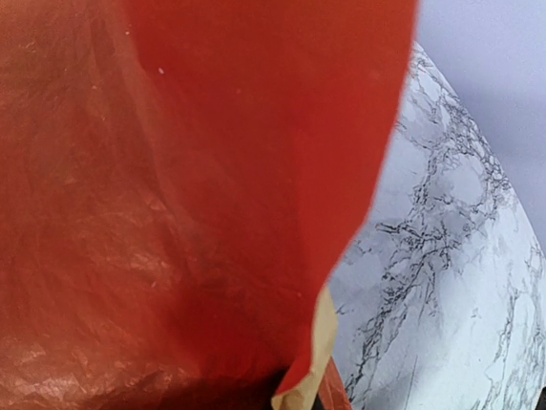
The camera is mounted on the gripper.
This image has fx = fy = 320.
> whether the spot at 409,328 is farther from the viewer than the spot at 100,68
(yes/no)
yes
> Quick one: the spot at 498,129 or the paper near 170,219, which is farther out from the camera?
The spot at 498,129 is more distant.
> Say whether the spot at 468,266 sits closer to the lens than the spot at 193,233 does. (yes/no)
no
